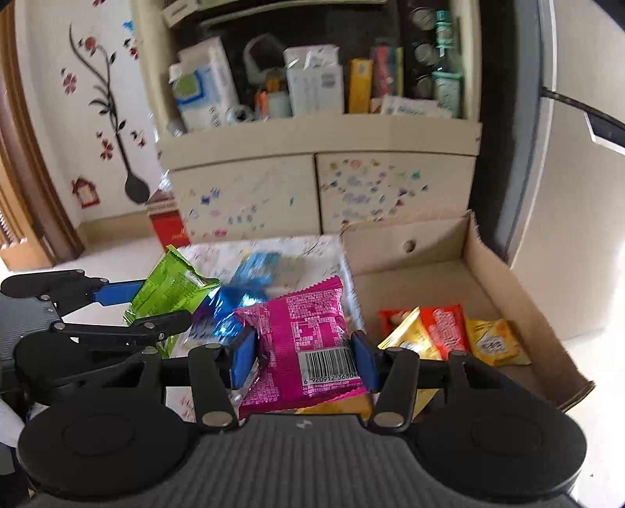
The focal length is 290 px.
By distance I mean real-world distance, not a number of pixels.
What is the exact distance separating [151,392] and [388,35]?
539 millimetres

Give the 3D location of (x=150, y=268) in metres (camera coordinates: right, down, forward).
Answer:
(-0.571, 0.005, 0.975)

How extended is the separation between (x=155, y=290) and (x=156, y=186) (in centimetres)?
98.8

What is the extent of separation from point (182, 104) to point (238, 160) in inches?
5.79

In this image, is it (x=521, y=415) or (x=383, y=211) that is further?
(x=383, y=211)

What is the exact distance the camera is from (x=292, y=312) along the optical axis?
0.474 feet

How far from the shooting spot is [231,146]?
1.404 feet

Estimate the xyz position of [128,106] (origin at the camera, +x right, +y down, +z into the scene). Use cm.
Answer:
(-64.5, -58.7, 80.2)

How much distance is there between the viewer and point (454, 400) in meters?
0.060

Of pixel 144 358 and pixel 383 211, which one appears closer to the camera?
pixel 144 358

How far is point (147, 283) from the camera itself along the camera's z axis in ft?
0.730

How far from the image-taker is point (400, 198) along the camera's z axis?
1.515ft

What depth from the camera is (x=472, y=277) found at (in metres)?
0.367

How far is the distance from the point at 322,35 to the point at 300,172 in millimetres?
250

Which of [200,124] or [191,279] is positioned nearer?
[191,279]

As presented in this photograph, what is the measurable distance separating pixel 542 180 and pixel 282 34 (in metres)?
0.476

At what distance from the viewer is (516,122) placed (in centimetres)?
34.8

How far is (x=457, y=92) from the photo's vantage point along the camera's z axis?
14.25 inches

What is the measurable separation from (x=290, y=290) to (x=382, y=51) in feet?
1.369

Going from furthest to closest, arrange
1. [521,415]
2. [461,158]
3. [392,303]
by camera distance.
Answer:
[461,158], [392,303], [521,415]

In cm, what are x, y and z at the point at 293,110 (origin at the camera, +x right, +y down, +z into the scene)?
(-1.7, -23.8, 39.7)

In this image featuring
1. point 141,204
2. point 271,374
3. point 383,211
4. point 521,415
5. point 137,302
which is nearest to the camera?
point 521,415

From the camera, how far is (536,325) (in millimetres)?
238
